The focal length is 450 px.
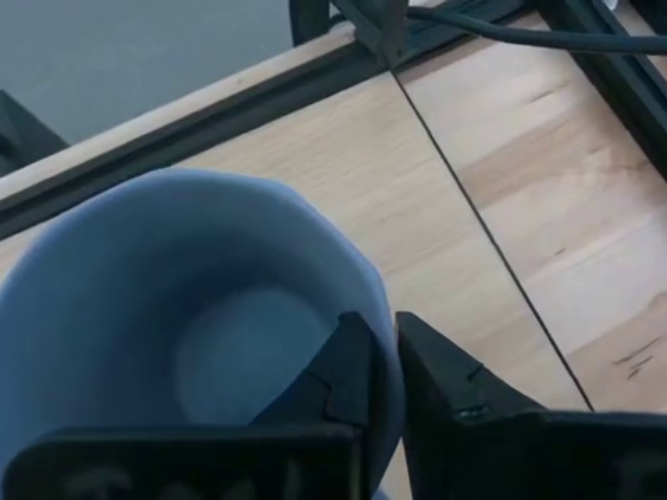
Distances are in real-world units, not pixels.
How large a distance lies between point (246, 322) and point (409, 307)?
0.073 m

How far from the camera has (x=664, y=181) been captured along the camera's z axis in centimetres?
24.8

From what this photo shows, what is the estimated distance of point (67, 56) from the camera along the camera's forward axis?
44.91 inches

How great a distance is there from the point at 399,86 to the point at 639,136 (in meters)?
0.146

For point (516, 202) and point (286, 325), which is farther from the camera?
point (516, 202)

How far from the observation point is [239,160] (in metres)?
0.201

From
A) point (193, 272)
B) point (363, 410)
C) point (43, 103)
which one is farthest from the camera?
point (43, 103)

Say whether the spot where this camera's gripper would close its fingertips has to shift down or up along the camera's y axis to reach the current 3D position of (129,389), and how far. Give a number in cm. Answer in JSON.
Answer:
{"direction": "down", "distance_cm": 2.0}

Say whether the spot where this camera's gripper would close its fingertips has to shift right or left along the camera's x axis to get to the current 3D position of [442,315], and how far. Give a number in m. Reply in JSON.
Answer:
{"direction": "right", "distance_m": 0.036}

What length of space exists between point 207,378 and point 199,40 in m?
1.192

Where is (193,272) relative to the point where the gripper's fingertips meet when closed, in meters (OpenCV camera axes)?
(-0.050, -0.012, 0.022)

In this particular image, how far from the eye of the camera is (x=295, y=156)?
20.3 cm

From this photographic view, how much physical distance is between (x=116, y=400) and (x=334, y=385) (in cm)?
7.9

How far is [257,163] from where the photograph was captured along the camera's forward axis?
0.659ft

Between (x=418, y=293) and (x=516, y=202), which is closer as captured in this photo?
(x=418, y=293)

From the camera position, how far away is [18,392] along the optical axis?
9.4cm

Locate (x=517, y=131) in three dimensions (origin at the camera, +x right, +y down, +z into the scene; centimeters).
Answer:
(10.3, -6.7, 25.3)

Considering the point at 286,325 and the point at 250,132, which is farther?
the point at 250,132

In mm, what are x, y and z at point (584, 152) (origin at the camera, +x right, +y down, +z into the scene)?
(139, -55, 251)

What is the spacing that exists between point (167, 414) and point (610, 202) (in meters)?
0.241

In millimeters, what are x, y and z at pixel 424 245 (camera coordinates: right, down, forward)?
(39, -2, 195)

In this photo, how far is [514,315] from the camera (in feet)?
0.617

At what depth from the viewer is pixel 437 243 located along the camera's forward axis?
0.640ft

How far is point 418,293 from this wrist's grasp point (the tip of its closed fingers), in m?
0.085

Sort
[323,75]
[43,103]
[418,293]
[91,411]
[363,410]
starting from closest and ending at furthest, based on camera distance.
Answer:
[363,410] → [91,411] → [418,293] → [323,75] → [43,103]

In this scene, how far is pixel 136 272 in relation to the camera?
0.118 m

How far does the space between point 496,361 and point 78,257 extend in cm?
15.4
